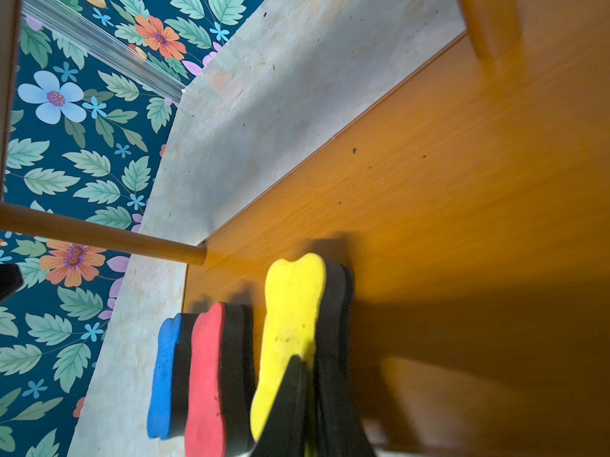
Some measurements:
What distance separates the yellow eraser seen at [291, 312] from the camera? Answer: 10.0 cm.
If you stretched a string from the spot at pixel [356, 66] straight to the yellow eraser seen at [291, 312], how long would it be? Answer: 14.7 cm.
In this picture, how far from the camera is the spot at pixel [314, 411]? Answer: 7.3 cm.
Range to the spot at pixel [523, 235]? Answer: 7.8 cm.
